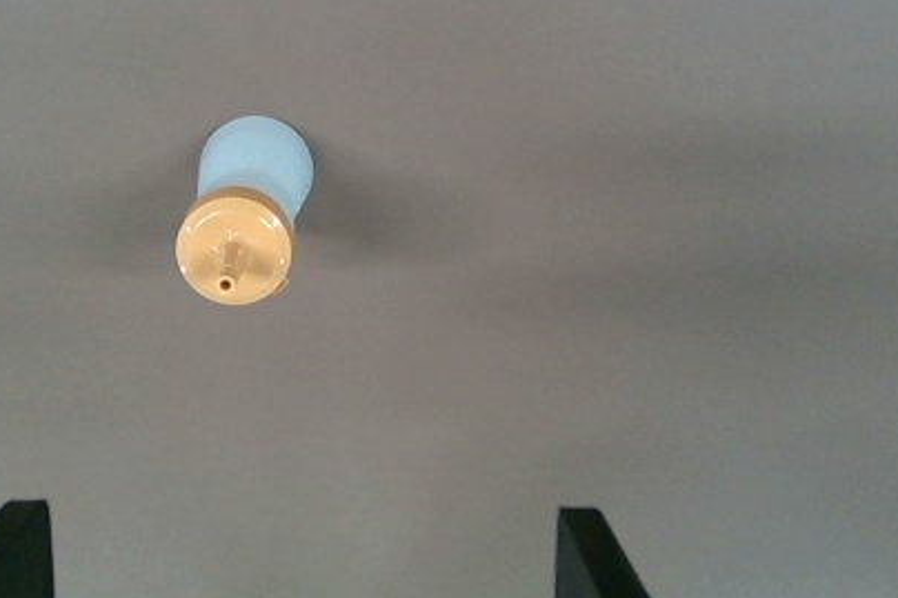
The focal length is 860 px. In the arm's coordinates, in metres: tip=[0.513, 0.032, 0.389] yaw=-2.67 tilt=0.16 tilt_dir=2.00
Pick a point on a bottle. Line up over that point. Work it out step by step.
Bottle: pixel (245, 210)
Spot straight below the gripper: (347, 140)
Error right in the picture ≈ -0.043 m
Error up in the picture ≈ -0.001 m
Picture right, in the arm's axes = (cos(yaw), sin(yaw)) = (cos(-2.67), sin(-2.67)) = (-0.891, -0.454)
Picture up, in the arm's axes = (-sin(yaw), cos(yaw)) = (0.454, -0.891)
Move = error right · picture right + error up · picture up = -0.043 · (-0.891, -0.454) + (-0.001) · (0.454, -0.891) = (0.038, 0.020) m
Goal = tip + move = (0.513, 0.032) + (0.038, 0.020) = (0.551, 0.052) m
Length of the move = √(0.038² + 0.020²) = 0.043 m
Already lined up (within 0.02 m)? 0.043 ≥ 0.02, so no
